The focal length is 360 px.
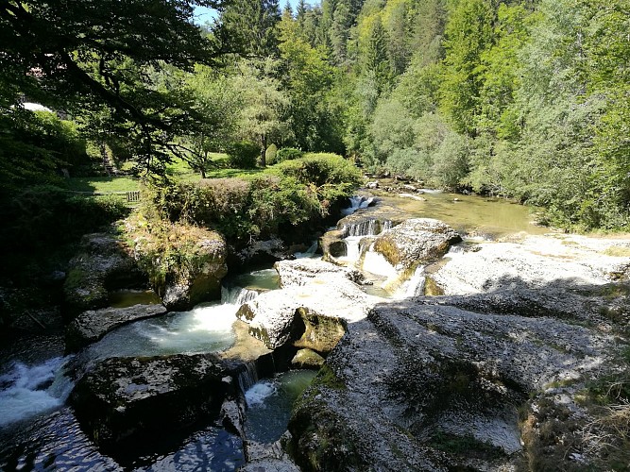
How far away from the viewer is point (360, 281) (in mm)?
11859

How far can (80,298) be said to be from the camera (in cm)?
944

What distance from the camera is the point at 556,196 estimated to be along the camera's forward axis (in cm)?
1652

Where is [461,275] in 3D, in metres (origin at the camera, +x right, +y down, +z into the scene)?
(4.24, 1.13, 10.28)

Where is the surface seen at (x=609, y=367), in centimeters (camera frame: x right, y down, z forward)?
(396, 177, 477)

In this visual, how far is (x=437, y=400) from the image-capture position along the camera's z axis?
5117 millimetres

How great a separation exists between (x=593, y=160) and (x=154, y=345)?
16.9 meters

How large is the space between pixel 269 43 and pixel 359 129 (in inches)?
553

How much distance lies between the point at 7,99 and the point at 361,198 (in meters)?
19.0

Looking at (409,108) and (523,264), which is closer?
(523,264)

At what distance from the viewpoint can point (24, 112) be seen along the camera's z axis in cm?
628

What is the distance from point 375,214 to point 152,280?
12.3 meters

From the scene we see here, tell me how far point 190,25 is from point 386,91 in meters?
44.3

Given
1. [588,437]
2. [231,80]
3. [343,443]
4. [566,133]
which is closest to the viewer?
[588,437]

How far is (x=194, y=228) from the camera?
1179cm

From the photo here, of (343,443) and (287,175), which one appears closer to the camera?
(343,443)

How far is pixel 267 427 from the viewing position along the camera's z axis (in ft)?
21.0

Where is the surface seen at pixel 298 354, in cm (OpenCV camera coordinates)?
(-37, 273, 819)

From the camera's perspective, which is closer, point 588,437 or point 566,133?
point 588,437

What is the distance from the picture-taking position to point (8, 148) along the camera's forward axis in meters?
7.52

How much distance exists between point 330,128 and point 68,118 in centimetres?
2117

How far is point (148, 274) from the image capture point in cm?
1070

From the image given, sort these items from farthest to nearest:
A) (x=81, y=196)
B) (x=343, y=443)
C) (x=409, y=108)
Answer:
(x=409, y=108) > (x=81, y=196) > (x=343, y=443)
